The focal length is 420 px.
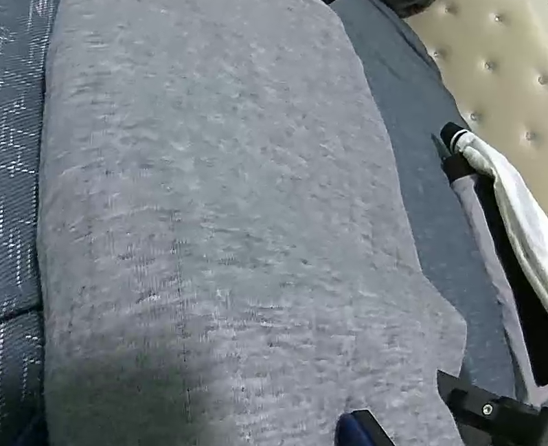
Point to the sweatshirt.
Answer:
[220,237]

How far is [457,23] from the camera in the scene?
0.893 metres

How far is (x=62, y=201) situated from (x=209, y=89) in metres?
0.079

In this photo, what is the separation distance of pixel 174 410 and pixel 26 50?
0.140 meters

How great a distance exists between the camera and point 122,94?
0.410 ft

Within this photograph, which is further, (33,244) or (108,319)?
(33,244)

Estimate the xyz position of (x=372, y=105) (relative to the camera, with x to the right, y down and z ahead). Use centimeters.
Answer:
(6.5, -7.6, 26.1)

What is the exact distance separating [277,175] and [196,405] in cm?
9.9

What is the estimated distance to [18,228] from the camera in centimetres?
10.8

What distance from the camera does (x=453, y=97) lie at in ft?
2.929

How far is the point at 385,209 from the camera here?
0.225 m

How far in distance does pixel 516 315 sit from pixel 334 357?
1.472ft

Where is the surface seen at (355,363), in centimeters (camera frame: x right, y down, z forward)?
(2.7, 4.3, 12.7)

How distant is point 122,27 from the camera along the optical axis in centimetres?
14.4

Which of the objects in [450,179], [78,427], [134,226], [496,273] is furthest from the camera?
[450,179]

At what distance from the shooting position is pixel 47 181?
0.107m

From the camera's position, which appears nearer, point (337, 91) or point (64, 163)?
point (64, 163)

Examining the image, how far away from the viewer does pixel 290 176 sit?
6.61 inches
